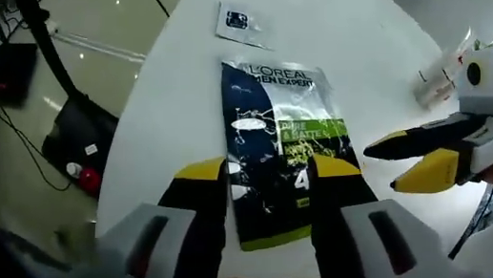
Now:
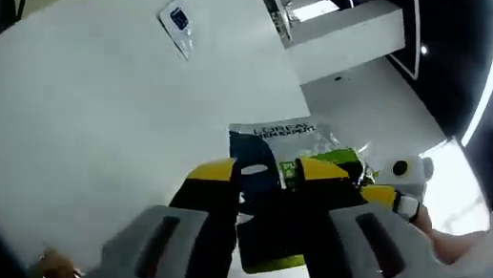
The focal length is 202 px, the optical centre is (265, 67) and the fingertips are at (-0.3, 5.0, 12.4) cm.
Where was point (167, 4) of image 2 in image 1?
[217, 18]
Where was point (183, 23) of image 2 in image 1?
[243, 21]
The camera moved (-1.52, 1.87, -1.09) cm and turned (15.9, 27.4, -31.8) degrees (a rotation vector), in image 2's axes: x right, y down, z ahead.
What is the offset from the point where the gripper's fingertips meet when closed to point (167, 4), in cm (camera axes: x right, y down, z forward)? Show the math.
In image 1: (217, 18)
Lens distortion: too large to triangulate
Estimated depth ≈ 18.1 cm
Right of the camera ≈ -10.0 cm
Down from the camera ≈ -6.4 cm
Offset = (right, down, depth) - fingertips = (-10.0, -6.4, 18.1) - (-0.3, 5.0, 12.4) = (-9.7, -11.4, 5.7) cm
Would the fingertips close on that exact spot? no
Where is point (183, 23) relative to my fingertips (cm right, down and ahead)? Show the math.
In image 1: (243, 21)
Lens distortion: too large to triangulate
Estimated depth ≈ 20.4 cm
Right of the camera ≈ -8.9 cm
Down from the camera ≈ -4.8 cm
Offset = (right, down, depth) - fingertips = (-8.9, -4.8, 20.4) - (-0.3, 5.0, 12.4) = (-8.6, -9.8, 8.0) cm
Would the fingertips close on that exact spot? no
